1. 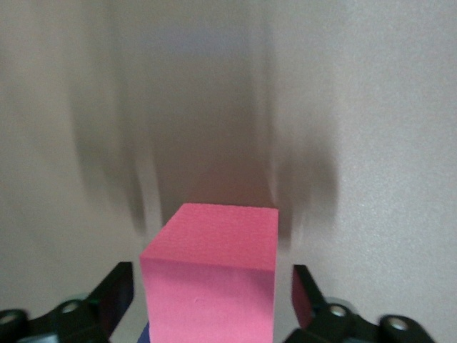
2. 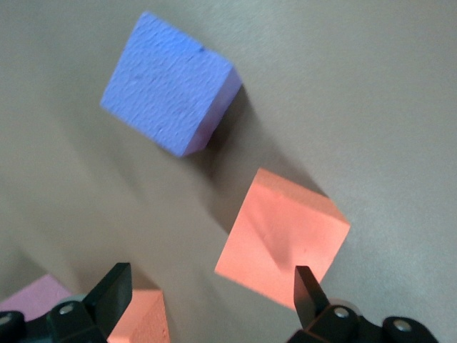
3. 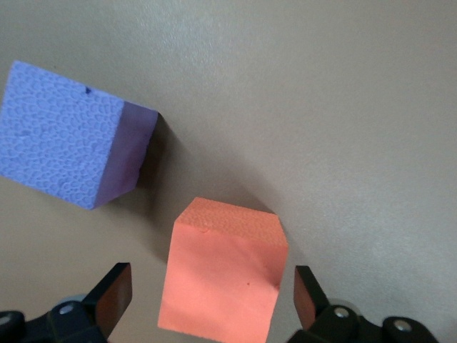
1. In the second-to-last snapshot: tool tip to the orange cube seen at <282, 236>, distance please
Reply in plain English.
Measured at the fingertips, my distance to the orange cube seen at <282, 236> is 0.048 m.
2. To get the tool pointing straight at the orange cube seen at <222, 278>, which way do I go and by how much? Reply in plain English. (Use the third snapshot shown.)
The end effector points straight at the orange cube seen at <222, 278> after shifting 0.006 m to the right and 0.010 m up.
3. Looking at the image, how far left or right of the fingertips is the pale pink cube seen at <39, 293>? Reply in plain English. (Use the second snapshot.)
In the left-right direction, the pale pink cube seen at <39, 293> is displaced from the claw by 0.159 m to the left.
